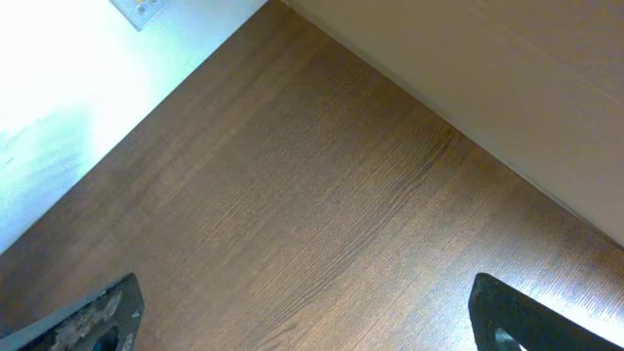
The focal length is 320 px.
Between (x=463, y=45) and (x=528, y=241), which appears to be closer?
(x=463, y=45)

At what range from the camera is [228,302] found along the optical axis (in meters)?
0.455

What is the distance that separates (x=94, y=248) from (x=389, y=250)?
0.459 metres

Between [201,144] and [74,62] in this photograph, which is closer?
[74,62]

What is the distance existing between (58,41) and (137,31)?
0.098 m

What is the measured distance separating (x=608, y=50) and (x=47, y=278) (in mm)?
743

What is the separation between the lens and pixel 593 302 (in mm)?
406

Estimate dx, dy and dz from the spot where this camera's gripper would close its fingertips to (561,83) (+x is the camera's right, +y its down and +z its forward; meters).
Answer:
(0.241, -0.122, 0.205)

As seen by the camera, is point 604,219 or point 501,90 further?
point 604,219

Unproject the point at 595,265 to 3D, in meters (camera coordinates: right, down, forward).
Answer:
(0.380, 0.121, 0.417)

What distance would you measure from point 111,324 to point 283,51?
53.8 cm

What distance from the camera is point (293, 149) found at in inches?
19.85

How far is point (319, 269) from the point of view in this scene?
45.3 cm

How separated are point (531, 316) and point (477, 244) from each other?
1.374ft

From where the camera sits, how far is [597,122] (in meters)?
0.303

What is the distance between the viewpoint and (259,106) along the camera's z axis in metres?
0.530

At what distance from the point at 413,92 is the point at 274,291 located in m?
0.369

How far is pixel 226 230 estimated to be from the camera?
48.3 centimetres

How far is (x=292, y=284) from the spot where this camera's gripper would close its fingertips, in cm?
37.8

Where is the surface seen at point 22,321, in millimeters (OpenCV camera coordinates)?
(-439, 225, 482)

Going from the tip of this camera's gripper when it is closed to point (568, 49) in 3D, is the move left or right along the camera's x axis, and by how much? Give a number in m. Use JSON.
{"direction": "right", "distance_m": 0.224}

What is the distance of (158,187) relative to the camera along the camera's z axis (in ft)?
1.683

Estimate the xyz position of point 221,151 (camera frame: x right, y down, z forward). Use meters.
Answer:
(-0.143, -0.037, 0.517)

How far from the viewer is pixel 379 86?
1.694ft

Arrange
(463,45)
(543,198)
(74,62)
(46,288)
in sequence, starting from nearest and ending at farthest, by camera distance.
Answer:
(463,45)
(74,62)
(543,198)
(46,288)

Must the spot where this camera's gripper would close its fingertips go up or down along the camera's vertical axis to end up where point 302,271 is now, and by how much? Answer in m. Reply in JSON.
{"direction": "down", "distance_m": 0.105}

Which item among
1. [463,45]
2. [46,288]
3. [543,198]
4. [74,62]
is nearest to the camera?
[463,45]
